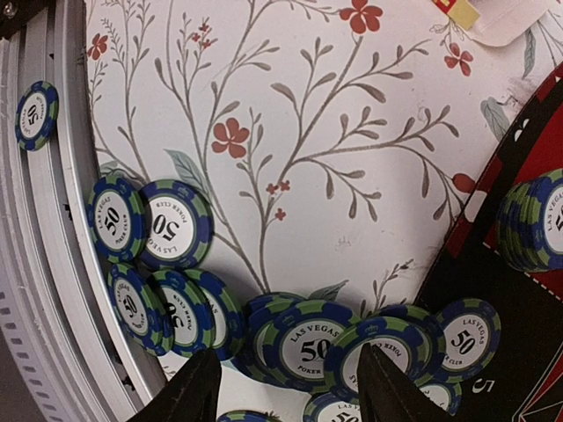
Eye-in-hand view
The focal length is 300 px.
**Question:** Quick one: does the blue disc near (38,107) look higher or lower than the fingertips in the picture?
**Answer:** higher

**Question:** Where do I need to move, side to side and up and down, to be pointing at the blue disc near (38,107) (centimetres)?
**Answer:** 13.5 centimeters to the left and 8.6 centimeters up

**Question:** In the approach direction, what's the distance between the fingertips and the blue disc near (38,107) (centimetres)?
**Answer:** 7.0 centimeters

